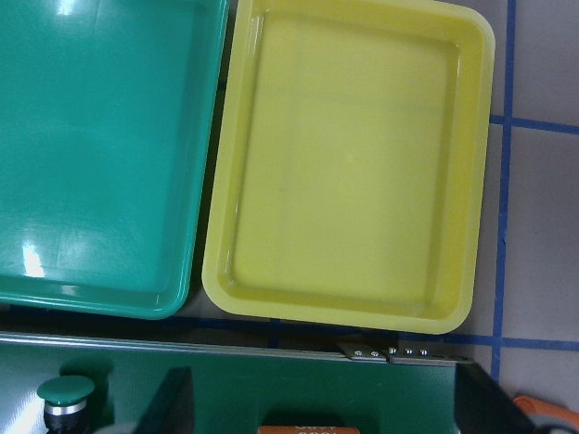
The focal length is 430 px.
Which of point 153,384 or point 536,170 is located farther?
point 536,170

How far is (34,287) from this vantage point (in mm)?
394

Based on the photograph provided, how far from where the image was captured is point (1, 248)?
39.9 centimetres

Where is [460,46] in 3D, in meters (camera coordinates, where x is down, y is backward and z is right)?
(-0.182, -0.462, 0.183)

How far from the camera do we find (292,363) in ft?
1.185

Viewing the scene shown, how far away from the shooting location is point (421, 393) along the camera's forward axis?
37.2 cm

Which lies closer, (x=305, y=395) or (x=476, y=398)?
(x=476, y=398)

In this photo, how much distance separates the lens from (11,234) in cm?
40.1

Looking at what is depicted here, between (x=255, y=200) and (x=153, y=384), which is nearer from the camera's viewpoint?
(x=153, y=384)

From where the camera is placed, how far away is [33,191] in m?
0.406

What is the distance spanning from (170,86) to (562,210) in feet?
1.430

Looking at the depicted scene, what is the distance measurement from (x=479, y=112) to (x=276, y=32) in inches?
8.70

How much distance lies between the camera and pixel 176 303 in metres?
0.394

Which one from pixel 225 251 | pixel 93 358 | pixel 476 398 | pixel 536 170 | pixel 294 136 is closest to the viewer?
pixel 476 398

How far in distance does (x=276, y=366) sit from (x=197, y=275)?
0.120 m

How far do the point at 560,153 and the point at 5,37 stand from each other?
584 mm

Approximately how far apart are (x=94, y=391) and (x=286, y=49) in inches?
14.22

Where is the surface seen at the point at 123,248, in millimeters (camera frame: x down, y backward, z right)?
(31, -412, -158)

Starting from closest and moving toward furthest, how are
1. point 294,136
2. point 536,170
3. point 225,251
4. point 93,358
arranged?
point 93,358
point 225,251
point 294,136
point 536,170

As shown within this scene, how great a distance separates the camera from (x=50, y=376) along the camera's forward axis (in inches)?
13.45

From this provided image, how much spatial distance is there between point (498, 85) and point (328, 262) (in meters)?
0.270

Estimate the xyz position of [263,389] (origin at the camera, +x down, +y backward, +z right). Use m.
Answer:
(0.144, -0.358, -0.021)

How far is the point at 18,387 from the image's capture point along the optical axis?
33.8cm
